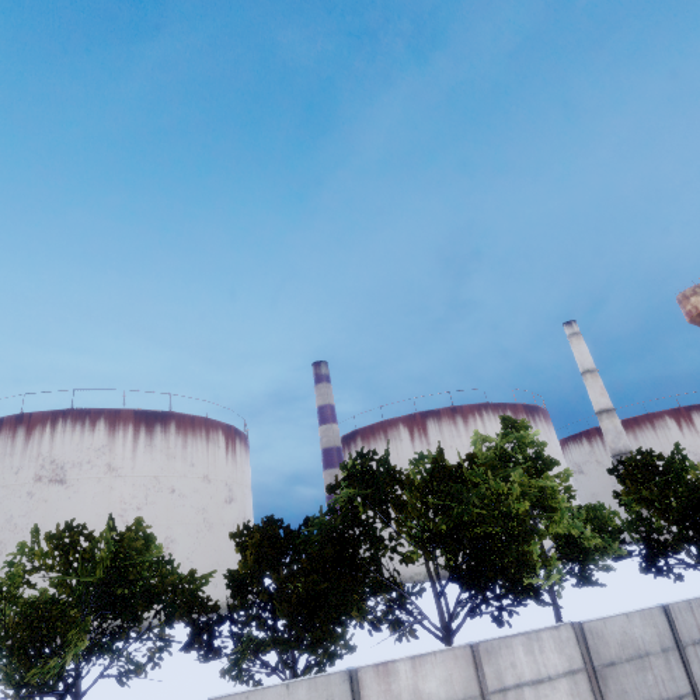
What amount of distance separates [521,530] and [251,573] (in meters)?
7.79

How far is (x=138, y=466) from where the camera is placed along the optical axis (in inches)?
2567

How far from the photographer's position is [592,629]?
11.2 meters

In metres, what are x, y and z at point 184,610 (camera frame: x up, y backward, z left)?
(-7.34, -12.07, 4.67)

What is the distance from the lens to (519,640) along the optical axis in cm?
1058

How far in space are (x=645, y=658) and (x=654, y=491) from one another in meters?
10.6

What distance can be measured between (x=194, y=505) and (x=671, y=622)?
224 feet

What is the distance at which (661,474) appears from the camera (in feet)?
72.8

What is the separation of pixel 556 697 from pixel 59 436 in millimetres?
70763

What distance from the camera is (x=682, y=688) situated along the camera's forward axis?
11536 millimetres

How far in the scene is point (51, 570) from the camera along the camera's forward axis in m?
12.5

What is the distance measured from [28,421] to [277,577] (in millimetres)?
69316

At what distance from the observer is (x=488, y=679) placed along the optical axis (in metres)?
9.93

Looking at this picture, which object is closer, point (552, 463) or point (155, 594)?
point (155, 594)

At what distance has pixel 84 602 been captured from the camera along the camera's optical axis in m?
13.4

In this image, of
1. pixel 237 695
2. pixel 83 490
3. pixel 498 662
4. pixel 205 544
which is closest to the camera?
pixel 237 695

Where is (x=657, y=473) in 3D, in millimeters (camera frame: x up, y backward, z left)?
(-5836, -22117, -14055)

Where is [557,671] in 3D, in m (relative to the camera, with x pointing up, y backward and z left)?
(-7.36, -10.61, -4.65)

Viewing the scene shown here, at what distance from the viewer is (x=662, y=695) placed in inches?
443

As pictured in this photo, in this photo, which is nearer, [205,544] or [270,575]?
[270,575]

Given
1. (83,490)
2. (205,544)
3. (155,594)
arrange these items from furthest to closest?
(205,544) → (83,490) → (155,594)

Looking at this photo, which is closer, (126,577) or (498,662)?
(498,662)

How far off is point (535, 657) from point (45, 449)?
7082 cm
